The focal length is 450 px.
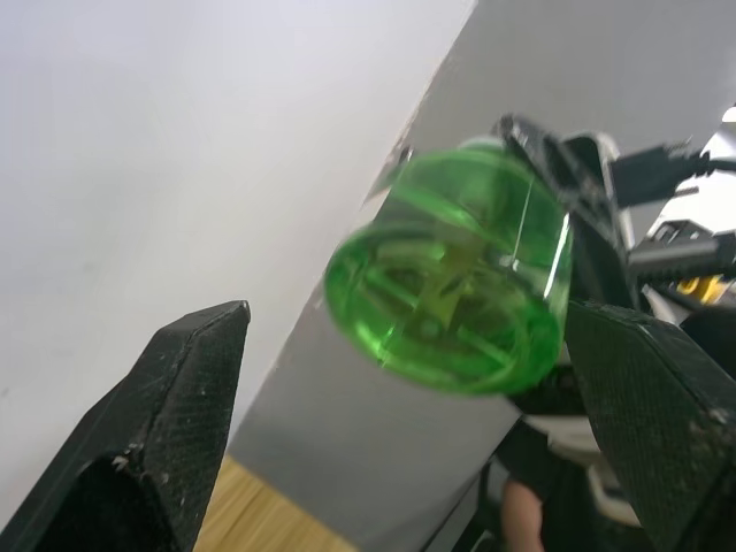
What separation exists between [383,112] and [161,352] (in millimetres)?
535

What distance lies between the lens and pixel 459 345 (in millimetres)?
109

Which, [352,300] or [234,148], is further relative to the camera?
[234,148]

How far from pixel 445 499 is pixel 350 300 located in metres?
0.81

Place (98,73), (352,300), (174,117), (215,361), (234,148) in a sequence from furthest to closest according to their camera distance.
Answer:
(234,148)
(174,117)
(98,73)
(352,300)
(215,361)

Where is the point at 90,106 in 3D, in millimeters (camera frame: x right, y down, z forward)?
(-117, -71, 191)

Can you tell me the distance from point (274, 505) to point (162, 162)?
0.42 m

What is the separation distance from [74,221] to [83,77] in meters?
0.07

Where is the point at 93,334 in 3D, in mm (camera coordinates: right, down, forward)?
(-164, 36, 272)

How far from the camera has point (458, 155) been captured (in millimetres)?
112

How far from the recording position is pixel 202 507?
75mm

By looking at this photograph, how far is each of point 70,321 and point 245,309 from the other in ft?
0.66

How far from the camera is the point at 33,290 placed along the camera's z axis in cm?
21.4

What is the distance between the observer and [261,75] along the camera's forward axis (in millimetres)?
290

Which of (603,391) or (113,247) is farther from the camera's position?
(113,247)

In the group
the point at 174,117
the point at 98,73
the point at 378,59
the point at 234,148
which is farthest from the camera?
the point at 378,59

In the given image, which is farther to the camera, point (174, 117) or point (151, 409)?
point (174, 117)

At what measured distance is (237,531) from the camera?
463 millimetres

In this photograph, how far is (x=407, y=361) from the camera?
0.369ft

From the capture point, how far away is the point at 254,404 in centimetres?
76.6

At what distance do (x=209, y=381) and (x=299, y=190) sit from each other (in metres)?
0.38

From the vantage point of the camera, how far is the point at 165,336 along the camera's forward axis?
78 millimetres

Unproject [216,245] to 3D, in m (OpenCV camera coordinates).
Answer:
(-0.116, -0.022, 0.352)
